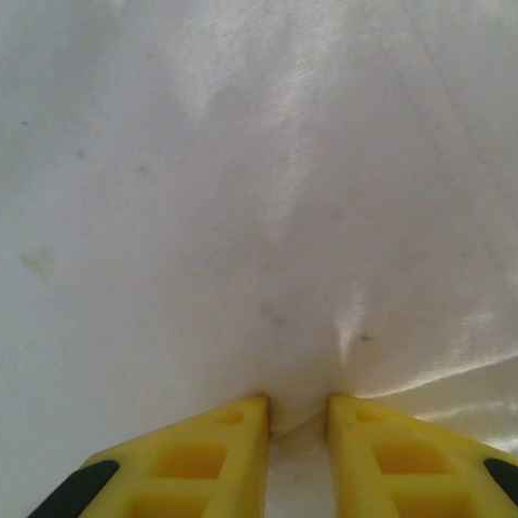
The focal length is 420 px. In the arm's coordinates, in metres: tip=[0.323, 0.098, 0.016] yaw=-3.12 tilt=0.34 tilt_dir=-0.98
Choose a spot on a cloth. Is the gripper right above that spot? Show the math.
Cloth: pixel (220, 200)
Going straight down, the gripper lands at: (303, 410)
Gap right in the image ≈ -0.018 m
Gap up in the image ≈ 0.046 m
Image right, in the arm's axes = (cos(yaw), sin(yaw)) = (cos(-3.12), sin(-3.12)) = (-1.000, -0.022)
Image up, in the arm's axes = (-sin(yaw), cos(yaw)) = (0.022, -1.000)
Move = gap right × image right + gap up × image up = -0.018 × (-1.000, -0.022) + 0.046 × (0.022, -1.000) = (0.019, -0.046) m
Goal = tip + move = (0.323, 0.098) + (0.019, -0.046) = (0.342, 0.052) m
Length of the move = √(0.019² + (-0.046)²) = 0.050 m
Lined up (within 0.02 m)? 0.050 ≥ 0.02, so no
